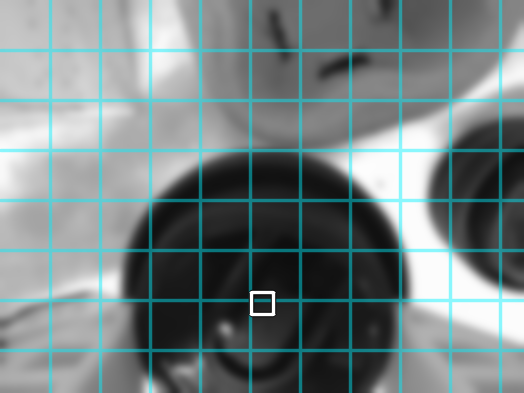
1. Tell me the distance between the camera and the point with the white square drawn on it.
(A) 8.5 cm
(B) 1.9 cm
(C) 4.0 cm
(A)
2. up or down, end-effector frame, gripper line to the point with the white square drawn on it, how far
1.1 cm up
